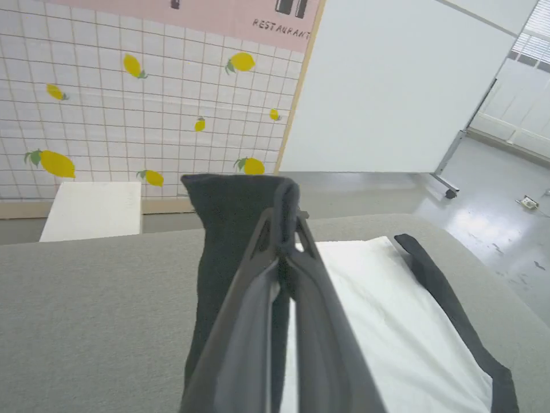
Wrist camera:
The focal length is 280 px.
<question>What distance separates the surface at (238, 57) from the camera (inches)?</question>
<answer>Approximately 30 in.</answer>
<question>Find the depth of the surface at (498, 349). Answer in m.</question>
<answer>Its depth is about 0.45 m.</answer>
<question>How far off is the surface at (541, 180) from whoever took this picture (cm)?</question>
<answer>Around 234 cm.</answer>
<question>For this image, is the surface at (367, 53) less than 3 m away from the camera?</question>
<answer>yes</answer>
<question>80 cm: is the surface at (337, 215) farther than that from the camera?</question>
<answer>yes</answer>
